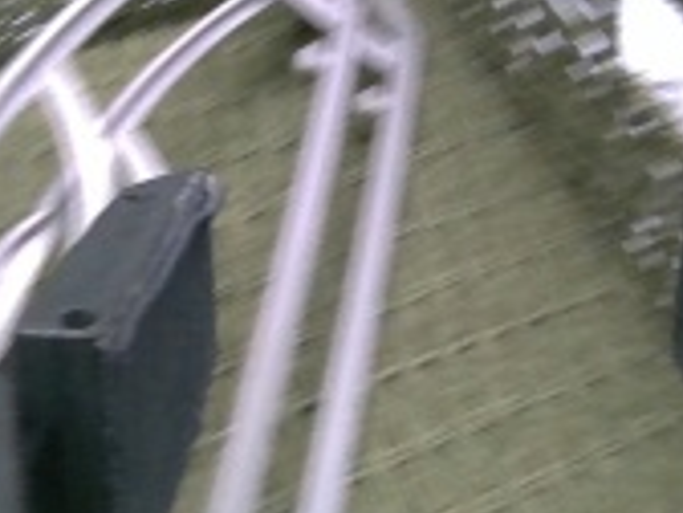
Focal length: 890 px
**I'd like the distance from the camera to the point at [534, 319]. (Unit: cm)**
Around 27.9 cm.

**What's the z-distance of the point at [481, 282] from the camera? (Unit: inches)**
Roughly 11.3 in from the viewpoint.

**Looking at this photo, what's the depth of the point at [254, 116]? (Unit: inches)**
The camera is 12.9 in from the point at [254, 116].

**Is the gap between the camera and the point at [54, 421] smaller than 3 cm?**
no

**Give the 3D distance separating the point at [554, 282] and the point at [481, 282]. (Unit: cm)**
I'd say 2.4 cm.

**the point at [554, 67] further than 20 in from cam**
no

